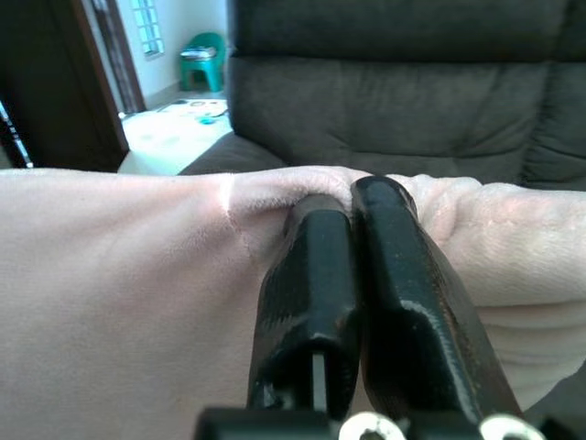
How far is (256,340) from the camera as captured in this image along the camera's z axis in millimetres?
61

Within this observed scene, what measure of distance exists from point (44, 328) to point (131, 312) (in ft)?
0.078

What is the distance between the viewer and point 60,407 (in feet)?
0.329

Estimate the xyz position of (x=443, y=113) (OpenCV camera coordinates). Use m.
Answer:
(0.322, -0.217, 0.799)

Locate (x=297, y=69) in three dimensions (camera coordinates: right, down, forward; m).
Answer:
(0.008, -0.322, 0.825)

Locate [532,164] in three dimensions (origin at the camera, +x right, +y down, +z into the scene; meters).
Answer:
(0.523, -0.109, 0.813)

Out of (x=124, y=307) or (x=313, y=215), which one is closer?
(x=313, y=215)

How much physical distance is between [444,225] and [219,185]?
0.059 m

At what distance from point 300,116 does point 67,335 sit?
2.549ft

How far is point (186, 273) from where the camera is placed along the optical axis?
0.093m

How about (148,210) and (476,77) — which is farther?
(476,77)

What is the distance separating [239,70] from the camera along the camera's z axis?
2.848ft

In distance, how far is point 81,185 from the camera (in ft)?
0.360

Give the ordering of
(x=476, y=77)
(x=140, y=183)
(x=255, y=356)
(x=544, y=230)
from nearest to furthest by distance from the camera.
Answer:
(x=255, y=356) → (x=544, y=230) → (x=140, y=183) → (x=476, y=77)

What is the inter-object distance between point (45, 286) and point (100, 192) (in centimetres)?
2.9

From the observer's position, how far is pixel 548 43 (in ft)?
2.498

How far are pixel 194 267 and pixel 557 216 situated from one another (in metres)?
0.085

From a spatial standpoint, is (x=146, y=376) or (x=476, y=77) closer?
(x=146, y=376)

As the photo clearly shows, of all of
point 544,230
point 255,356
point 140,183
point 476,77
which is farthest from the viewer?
point 476,77

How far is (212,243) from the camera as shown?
91mm

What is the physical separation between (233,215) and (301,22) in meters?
0.801

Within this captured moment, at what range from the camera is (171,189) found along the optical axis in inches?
3.96

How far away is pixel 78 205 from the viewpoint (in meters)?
0.105
